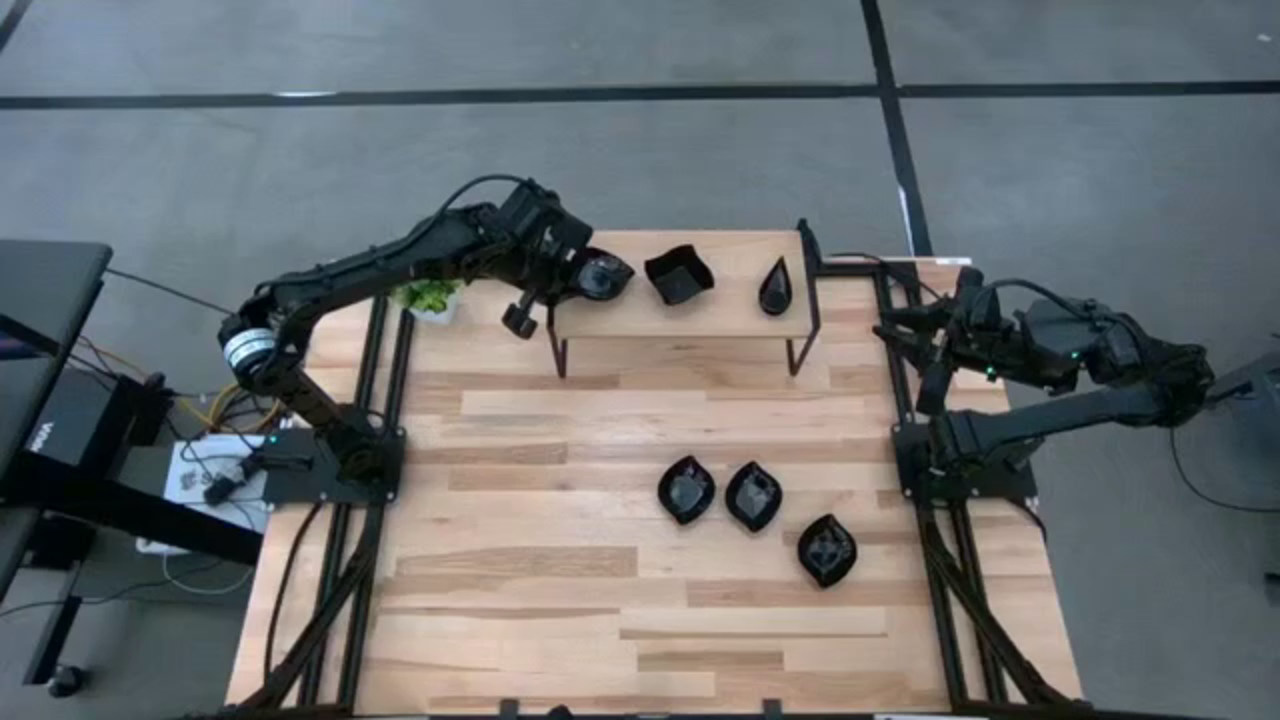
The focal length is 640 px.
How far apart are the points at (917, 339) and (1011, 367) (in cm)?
9.9
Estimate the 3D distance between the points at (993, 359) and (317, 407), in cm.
80.9
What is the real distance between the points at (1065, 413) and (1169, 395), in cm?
11.6
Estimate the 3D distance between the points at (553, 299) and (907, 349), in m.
0.475
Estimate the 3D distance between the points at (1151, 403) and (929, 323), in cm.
33.6
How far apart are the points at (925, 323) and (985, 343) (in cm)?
11.4
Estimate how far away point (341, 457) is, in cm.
90.8
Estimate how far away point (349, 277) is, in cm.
69.0
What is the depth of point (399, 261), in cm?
71.4
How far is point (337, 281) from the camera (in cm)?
68.4
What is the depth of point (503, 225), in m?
0.778
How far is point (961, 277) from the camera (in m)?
0.748
